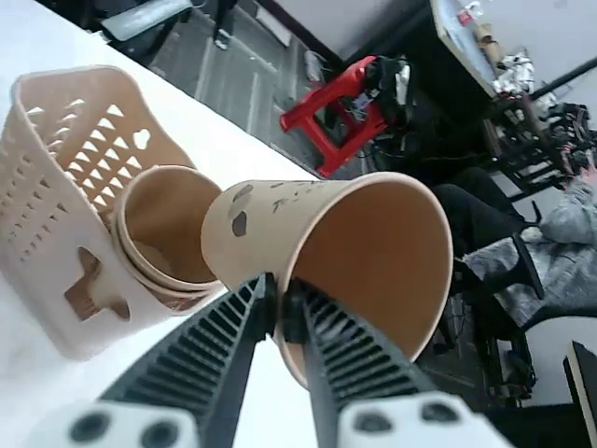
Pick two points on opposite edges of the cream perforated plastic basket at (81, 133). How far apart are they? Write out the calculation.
Actual size ≈ 19.2 cm
Edge pixels: (96, 67), (96, 353)
Size in the image = 353 − 67 = 286 px
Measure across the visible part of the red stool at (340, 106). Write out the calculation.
Actual size ≈ 29.3 cm
Edge pixels: (324, 87), (367, 139)
Size in the image = √((367 − 324)² + (139 − 87)²) = 67 px
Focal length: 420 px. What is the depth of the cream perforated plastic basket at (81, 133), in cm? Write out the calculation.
Distance from the camera = focal length × actual size / size in the image = 420 × 19.2 / 286 = 28.2 cm
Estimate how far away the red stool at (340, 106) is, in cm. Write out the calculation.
Distance from the camera = focal length × actual size / size in the image = 420 × 29.3 / 67 = 183.7 cm
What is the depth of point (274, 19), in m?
2.273
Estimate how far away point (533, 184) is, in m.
1.958
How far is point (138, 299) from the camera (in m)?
0.226
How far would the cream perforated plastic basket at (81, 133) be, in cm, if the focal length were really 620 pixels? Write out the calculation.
Distance from the camera = focal length × actual size / size in the image = 620 × 19.2 / 286 = 41.6 cm
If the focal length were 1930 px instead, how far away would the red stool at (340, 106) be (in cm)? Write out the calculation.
Distance from the camera = focal length × actual size / size in the image = 1930 × 29.3 / 67 = 844.0 cm
